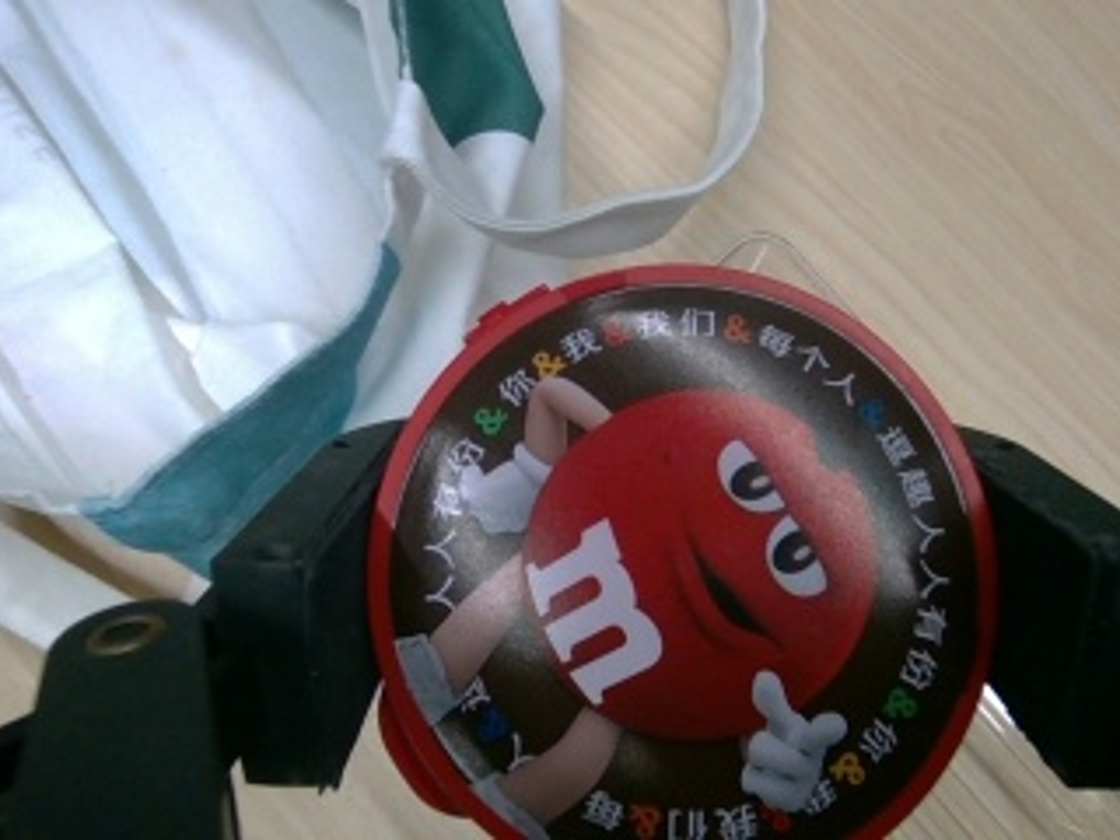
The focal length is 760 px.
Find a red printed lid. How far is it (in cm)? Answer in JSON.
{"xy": [684, 561], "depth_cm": 7.4}
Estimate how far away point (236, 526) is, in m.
0.178
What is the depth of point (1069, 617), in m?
0.067
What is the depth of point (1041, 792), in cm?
25.9
